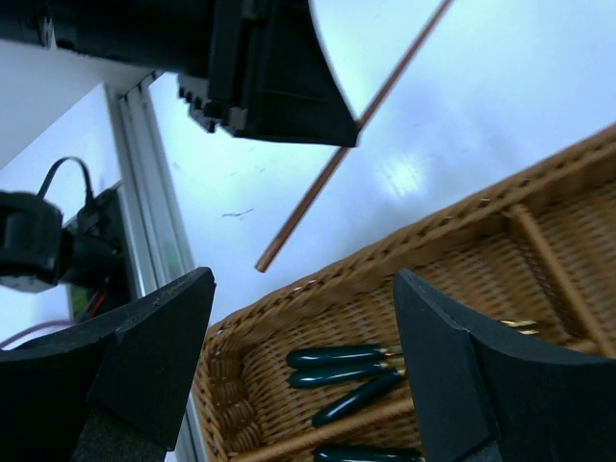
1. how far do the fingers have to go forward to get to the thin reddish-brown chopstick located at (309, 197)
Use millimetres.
Close to 94mm.
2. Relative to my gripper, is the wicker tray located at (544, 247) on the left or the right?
I'm going with right.
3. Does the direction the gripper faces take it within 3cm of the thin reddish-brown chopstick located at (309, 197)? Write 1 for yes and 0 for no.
0
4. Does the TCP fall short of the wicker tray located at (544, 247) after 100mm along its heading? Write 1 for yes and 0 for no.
0
